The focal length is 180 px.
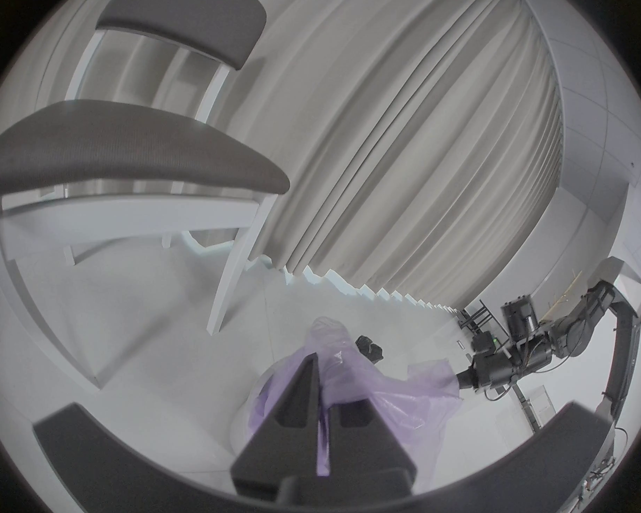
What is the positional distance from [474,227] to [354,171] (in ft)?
4.097

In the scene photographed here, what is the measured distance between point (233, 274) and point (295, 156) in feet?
1.396

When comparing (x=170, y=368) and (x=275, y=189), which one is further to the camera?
(x=170, y=368)

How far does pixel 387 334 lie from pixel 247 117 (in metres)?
1.113

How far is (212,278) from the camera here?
1.854 feet

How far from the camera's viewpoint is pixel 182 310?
0.415m

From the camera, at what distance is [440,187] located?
2.475 feet

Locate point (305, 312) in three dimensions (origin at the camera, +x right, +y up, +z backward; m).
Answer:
(-0.060, -0.224, -0.707)

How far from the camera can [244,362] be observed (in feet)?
1.368

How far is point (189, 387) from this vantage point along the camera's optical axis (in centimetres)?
28.6

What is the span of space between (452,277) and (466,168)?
1.070 metres

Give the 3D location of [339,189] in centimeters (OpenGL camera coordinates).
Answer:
(6.9, 24.1, -63.2)

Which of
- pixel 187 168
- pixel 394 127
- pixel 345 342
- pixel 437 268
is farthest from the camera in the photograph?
pixel 437 268

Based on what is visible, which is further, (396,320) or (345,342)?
(396,320)

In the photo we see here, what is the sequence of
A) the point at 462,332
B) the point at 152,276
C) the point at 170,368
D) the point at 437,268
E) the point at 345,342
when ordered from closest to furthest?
the point at 345,342
the point at 170,368
the point at 152,276
the point at 437,268
the point at 462,332

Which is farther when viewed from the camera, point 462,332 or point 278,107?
point 462,332

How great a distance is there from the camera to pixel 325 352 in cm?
8.6

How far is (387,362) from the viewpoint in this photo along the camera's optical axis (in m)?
0.717

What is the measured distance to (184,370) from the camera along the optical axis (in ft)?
1.007

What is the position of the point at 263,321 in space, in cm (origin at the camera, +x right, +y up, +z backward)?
(-18.9, -21.3, -56.1)

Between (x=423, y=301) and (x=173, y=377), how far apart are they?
203.6 cm

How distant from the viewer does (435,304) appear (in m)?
1.788

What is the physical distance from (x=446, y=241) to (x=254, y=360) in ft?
4.438
